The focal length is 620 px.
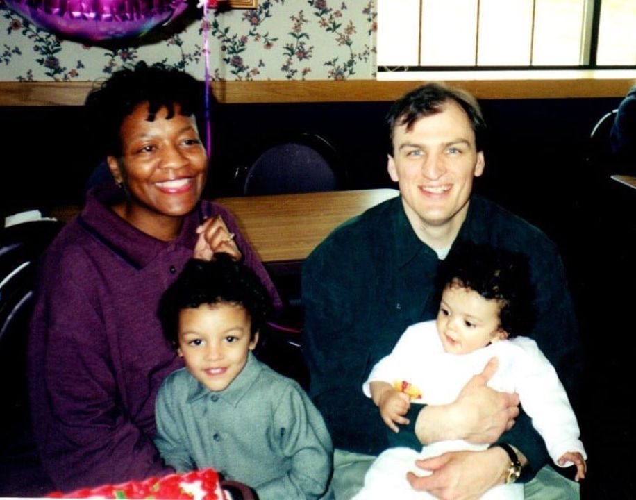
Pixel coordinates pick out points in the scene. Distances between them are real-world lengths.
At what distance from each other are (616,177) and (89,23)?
2399mm

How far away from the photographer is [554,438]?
47.6 inches

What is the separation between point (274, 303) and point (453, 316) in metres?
0.51

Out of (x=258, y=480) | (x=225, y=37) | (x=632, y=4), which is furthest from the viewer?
(x=632, y=4)

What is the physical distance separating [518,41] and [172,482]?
165 inches

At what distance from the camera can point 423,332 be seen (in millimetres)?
1324

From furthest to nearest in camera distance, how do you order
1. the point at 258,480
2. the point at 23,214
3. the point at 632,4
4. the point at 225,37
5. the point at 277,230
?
1. the point at 632,4
2. the point at 225,37
3. the point at 277,230
4. the point at 23,214
5. the point at 258,480

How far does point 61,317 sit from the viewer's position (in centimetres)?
115

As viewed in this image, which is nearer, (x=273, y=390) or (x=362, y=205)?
(x=273, y=390)

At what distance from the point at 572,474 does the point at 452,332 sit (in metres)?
0.40

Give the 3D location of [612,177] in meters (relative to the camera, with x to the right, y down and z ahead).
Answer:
(1.36, -0.34, 2.88)

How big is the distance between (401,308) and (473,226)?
252 millimetres

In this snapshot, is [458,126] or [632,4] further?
[632,4]

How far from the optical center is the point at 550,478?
4.36 ft

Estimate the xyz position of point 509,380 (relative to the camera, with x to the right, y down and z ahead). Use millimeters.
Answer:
(394, 270, 1284)

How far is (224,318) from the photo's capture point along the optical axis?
1216 mm

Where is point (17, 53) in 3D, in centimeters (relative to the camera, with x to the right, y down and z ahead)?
(-166, -108, 343)

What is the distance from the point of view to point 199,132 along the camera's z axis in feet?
4.80

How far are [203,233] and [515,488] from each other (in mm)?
837

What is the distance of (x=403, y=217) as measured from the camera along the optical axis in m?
1.40

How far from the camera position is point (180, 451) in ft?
4.18

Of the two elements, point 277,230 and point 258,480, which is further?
point 277,230

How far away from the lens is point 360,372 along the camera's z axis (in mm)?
1331
